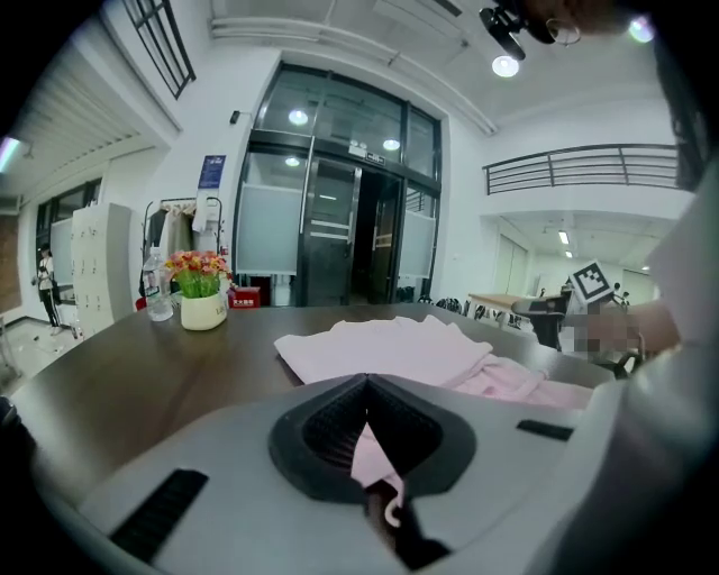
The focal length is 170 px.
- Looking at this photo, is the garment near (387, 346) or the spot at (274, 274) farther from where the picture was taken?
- The spot at (274, 274)
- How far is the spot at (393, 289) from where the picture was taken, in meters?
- 3.050 m
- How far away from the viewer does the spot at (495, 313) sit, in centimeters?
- 336.6 cm
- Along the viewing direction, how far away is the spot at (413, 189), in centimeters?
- 292.9 cm
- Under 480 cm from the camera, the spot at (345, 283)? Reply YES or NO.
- YES
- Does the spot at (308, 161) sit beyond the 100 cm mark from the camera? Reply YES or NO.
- YES
